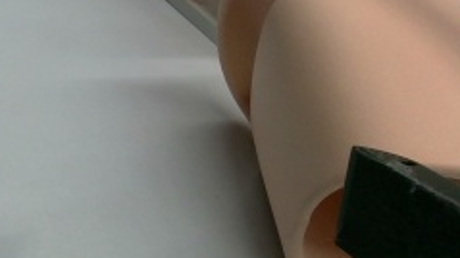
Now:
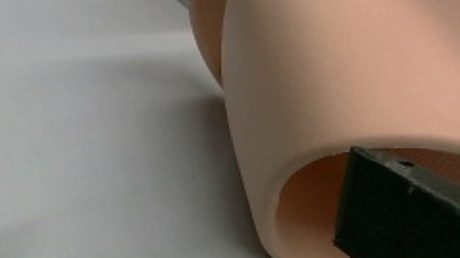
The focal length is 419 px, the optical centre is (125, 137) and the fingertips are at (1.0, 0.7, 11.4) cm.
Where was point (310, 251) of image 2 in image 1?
out of view
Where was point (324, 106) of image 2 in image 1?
[357, 136]
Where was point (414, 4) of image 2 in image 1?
[440, 45]
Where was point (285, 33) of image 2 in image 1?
[319, 66]
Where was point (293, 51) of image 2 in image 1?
[326, 83]
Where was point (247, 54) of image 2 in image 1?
[279, 84]
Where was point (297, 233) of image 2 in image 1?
[321, 254]
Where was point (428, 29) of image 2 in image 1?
[453, 69]
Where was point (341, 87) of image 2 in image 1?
[373, 119]
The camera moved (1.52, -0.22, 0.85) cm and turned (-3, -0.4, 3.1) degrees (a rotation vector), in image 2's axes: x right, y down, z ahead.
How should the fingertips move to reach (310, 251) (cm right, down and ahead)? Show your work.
Match in image 1: out of view, so can't triangulate
Depth by eye ≈ 15.6 cm
Right of the camera = (x - centre x) * depth / focal length = (310 - 125) * 15.6 / 419 = 6.9 cm
Down from the camera = (y - centre y) * depth / focal length = (251 - 137) * 15.6 / 419 = 4.2 cm
From the fingertips = (right, down, depth) - fingertips = (6.9, 4.2, 15.6) - (1.0, 0.7, 11.4) = (5.9, 3.5, 4.2) cm
Is that point where the fingertips would close? no
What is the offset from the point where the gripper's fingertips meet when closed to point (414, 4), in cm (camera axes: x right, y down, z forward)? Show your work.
Match in image 1: (440, 45)
Lens distortion: small
With the camera's turn undone = (440, 45) rotated by (3, 0.4, -3.1) degrees = (443, 4)
Parallax in x = 443 - 414 = 29 px
Pixels from centre = 443 - 125 = 318 px
Depth = (focal length * move right - pixels from centre * move ahead) / parallax = (419 * 1.52 - 318 * 0.85) / 29 = (636.88 - 270.3) / 29 = 366.58 / 29 = 12.6 cm
Right of the camera ≈ 8.8 cm
Down from the camera ≈ -4.1 cm
From the fingertips = (right, down, depth) - fingertips = (8.8, -4.1, 12.6) - (1.0, 0.7, 11.4) = (7.8, -4.8, 1.2) cm
Is that point where the fingertips would close? no
